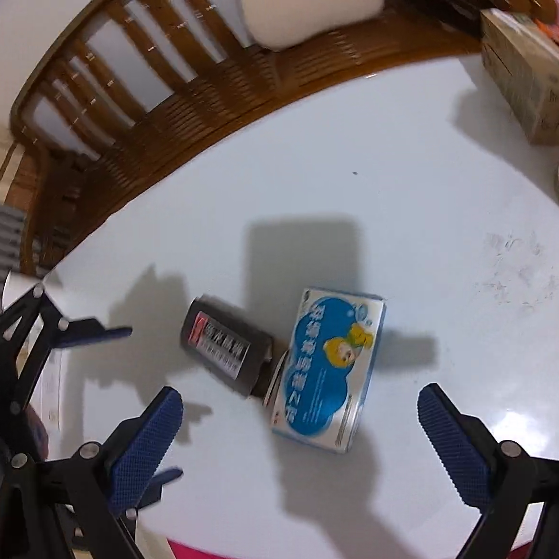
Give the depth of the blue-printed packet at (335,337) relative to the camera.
20.0 centimeters
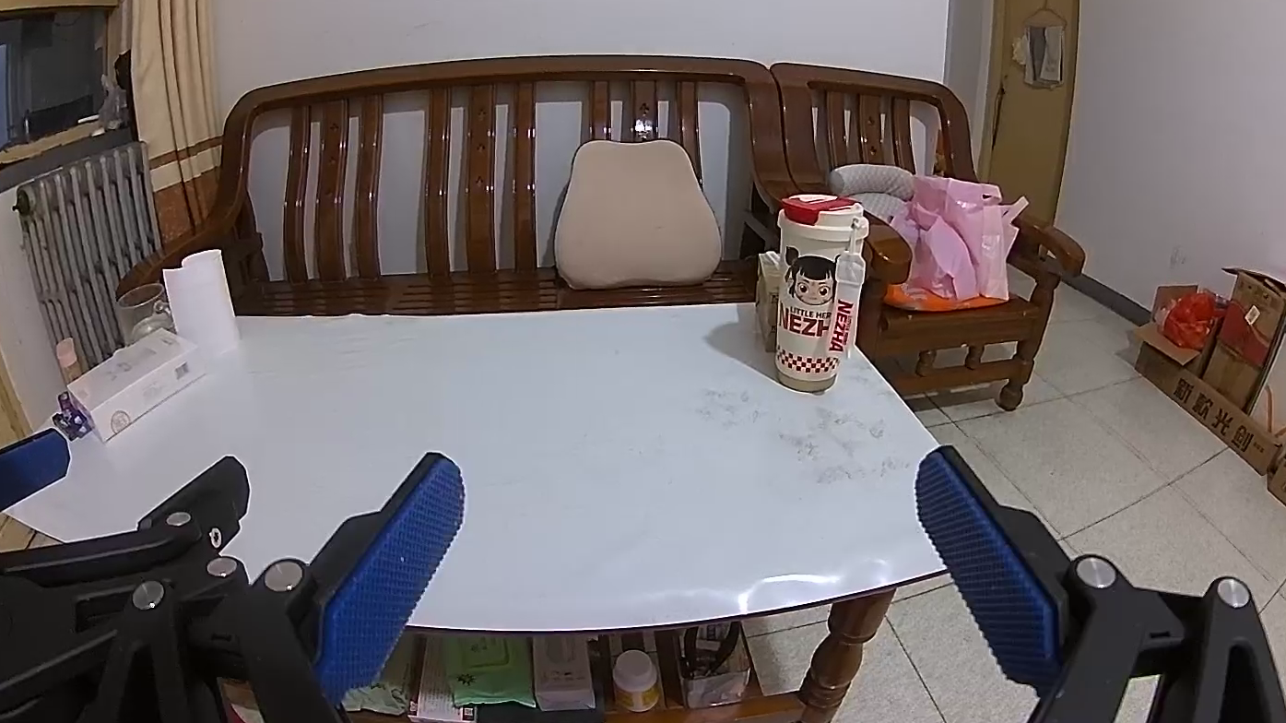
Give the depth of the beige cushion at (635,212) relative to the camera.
140.0 centimeters
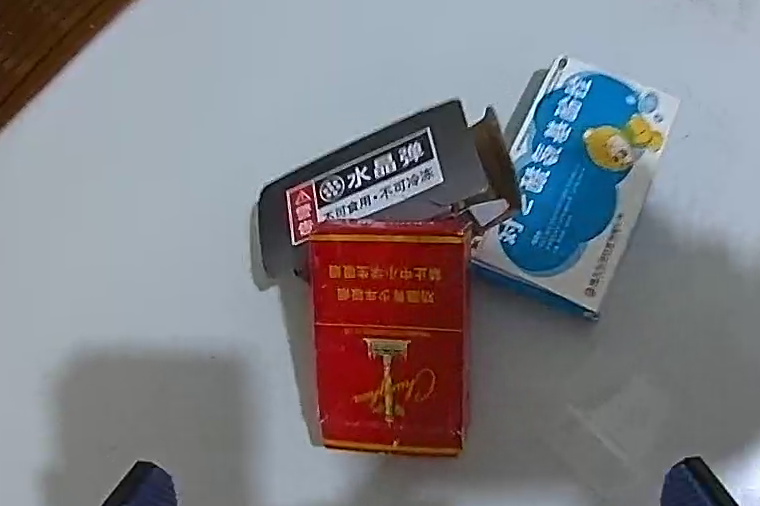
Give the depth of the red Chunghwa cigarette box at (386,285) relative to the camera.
21.1 centimeters
